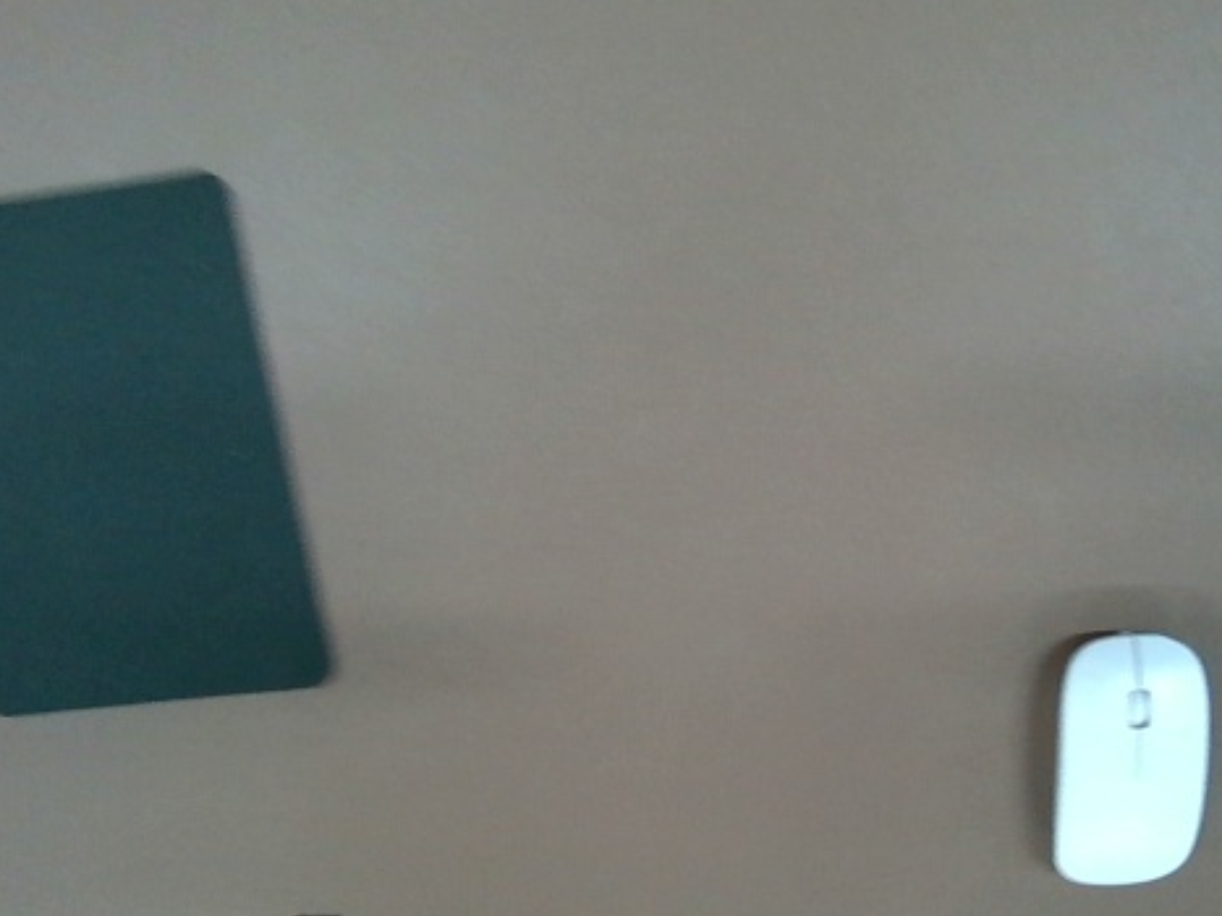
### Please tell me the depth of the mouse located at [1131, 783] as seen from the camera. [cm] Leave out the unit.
40.4

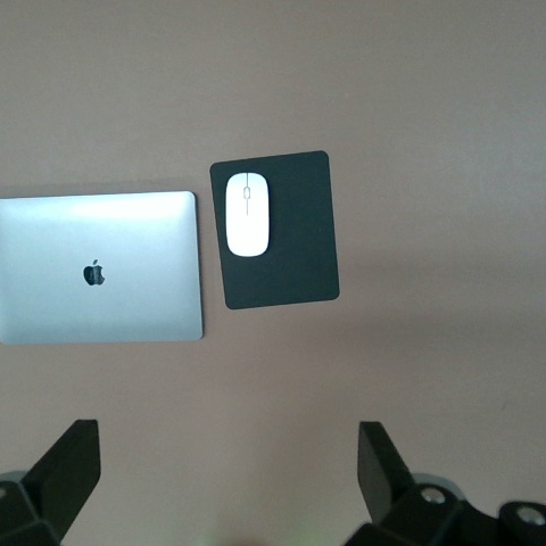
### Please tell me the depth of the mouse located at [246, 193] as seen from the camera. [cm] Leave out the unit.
60.6

